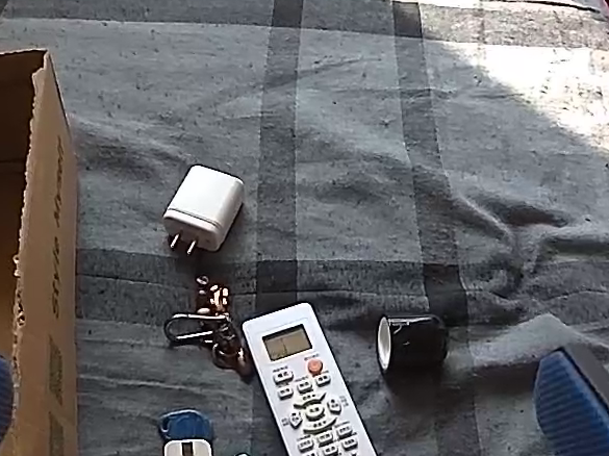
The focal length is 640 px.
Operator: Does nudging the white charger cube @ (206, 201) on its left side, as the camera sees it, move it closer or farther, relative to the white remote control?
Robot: closer
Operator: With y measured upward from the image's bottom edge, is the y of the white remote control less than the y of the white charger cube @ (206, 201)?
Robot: yes
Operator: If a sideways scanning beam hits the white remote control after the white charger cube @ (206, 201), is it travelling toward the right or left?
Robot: right
